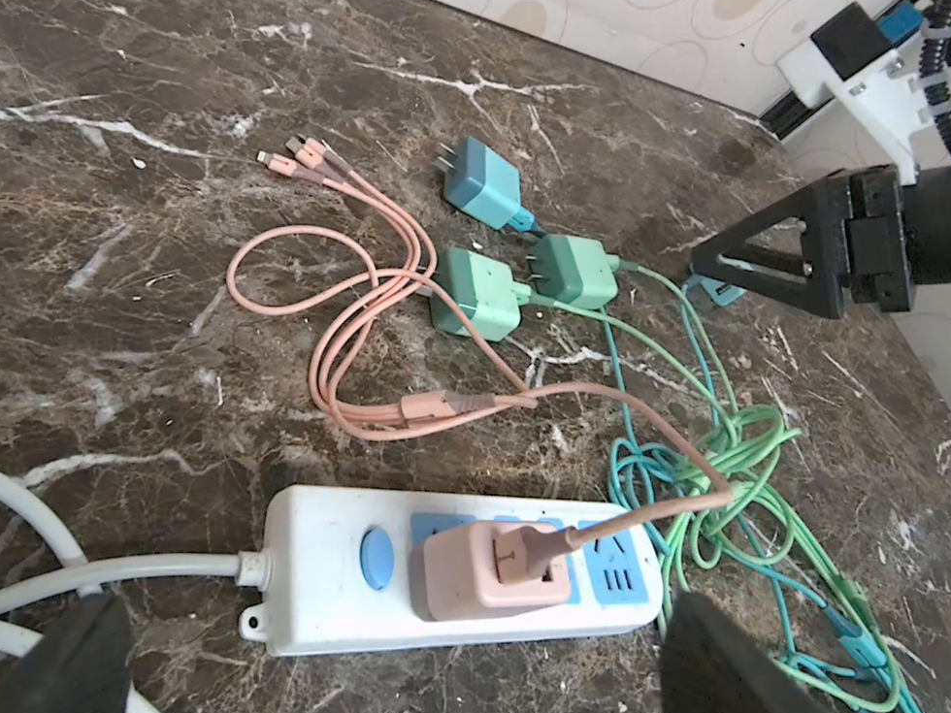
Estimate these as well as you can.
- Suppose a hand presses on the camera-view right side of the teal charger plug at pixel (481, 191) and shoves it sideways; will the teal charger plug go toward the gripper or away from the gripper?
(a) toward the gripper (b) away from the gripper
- a
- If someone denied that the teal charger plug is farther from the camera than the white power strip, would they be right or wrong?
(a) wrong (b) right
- a
